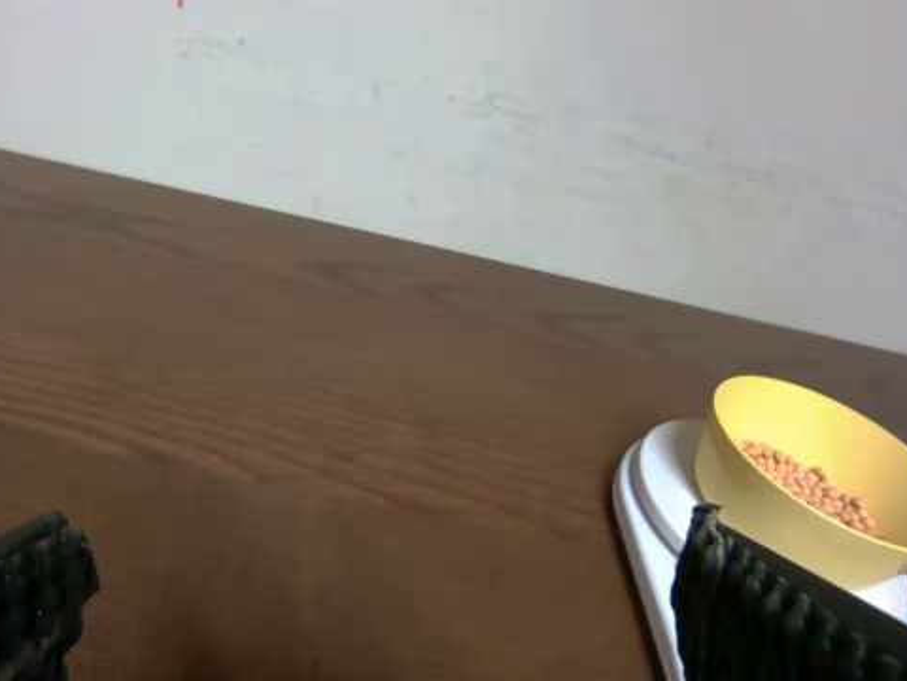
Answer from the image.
**What distance lies between the scale seen at x=658, y=494 and the tips of the gripper? Measure in m. Return JSON.**
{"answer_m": 0.270}

**How far is it from the fingertips to the bowl seen at x=771, y=413? Measure in m. Return JSON.**
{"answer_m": 0.340}

